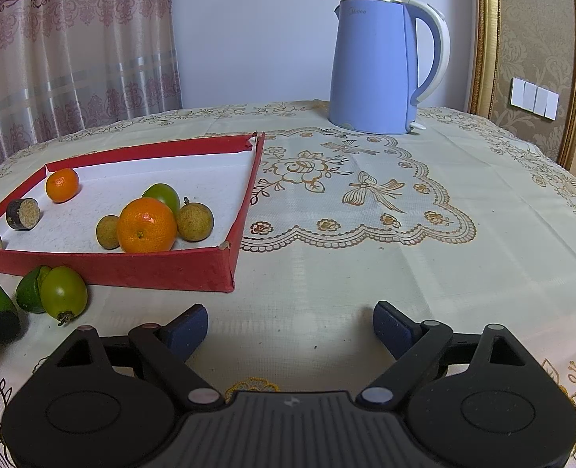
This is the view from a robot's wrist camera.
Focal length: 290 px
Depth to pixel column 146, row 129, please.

The camera is 49.0 cm from pixel column 146, row 129.

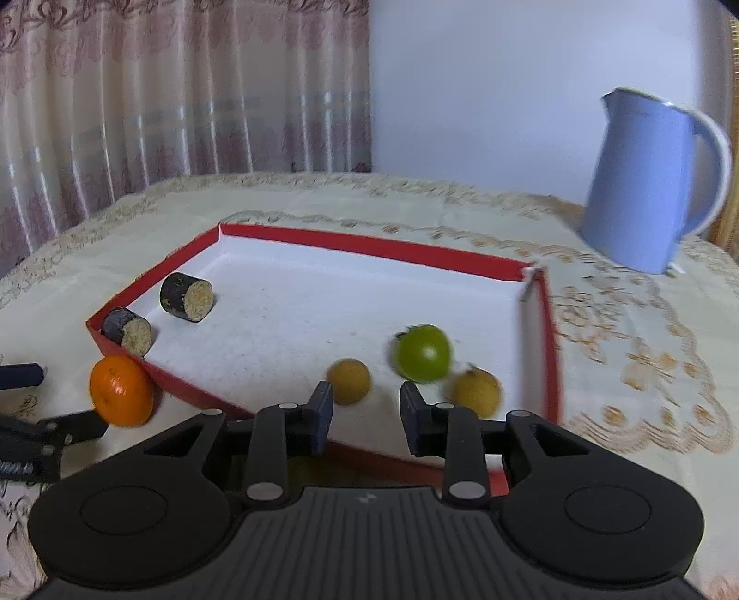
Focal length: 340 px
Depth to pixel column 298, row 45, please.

The camera is 89.3 cm from pixel column 298, row 45.

